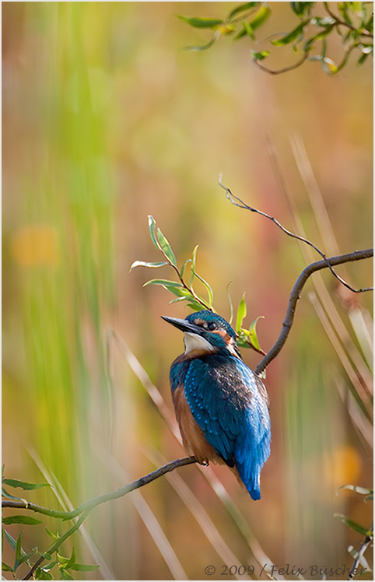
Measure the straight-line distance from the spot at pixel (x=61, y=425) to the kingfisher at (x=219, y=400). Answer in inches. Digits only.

4.6

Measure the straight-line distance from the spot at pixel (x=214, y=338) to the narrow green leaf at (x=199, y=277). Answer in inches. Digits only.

2.9

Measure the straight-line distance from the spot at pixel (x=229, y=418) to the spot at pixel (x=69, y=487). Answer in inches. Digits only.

4.9

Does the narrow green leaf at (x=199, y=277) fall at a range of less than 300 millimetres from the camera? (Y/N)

N

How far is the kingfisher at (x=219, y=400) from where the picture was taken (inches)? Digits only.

22.2

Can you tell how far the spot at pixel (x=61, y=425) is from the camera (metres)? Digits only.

0.593

